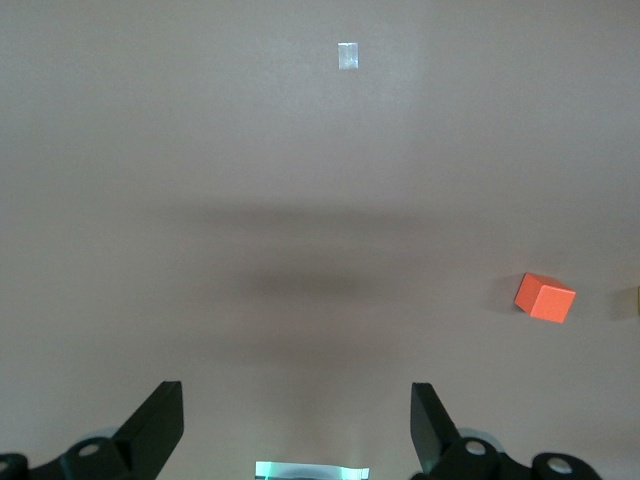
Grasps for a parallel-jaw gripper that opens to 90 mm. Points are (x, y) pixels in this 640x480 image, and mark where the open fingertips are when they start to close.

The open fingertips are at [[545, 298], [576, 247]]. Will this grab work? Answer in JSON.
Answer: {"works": false, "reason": "finger_hits_object"}

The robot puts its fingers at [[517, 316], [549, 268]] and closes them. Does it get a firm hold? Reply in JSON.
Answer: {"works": true}

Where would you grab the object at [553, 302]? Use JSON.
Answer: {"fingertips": [[520, 314], [557, 274]]}

